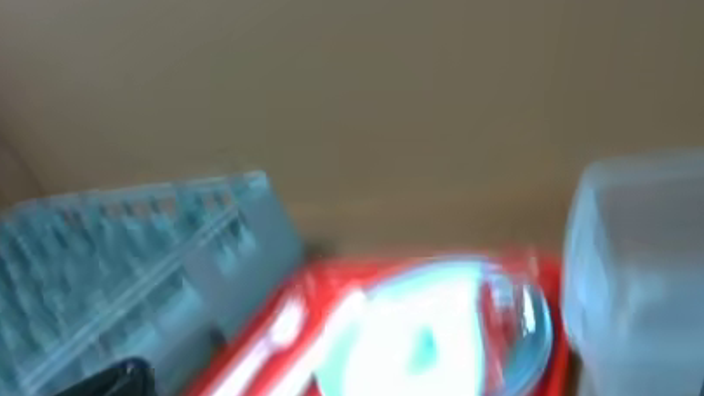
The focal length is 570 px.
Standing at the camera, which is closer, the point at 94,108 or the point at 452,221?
the point at 452,221

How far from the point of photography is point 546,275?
466 millimetres

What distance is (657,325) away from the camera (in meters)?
0.378

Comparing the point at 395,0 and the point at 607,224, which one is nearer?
the point at 607,224

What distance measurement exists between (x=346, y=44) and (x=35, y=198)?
695mm

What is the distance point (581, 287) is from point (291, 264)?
0.397 meters

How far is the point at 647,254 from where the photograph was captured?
418 millimetres

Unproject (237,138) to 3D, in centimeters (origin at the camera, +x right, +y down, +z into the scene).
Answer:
(-15.3, -8.3, 79.8)

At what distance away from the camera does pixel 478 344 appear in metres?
0.427

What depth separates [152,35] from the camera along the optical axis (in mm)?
765

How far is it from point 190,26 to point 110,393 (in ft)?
2.321

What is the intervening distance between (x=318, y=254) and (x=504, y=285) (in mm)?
268

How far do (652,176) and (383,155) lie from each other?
376 millimetres

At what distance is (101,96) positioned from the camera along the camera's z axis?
0.871 metres

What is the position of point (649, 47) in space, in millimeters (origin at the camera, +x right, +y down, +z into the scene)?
(284, -144, 501)

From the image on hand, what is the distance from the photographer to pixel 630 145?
0.559 meters

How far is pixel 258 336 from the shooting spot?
0.543 m

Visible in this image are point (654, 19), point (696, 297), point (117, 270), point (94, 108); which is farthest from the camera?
point (94, 108)

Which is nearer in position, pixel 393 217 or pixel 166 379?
pixel 166 379

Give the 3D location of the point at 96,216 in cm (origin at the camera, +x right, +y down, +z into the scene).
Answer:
(-33.6, 2.3, 80.2)

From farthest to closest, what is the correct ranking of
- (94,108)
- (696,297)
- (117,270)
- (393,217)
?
(94,108) → (117,270) → (393,217) → (696,297)

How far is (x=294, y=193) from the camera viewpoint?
2.653ft

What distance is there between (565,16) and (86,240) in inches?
26.15
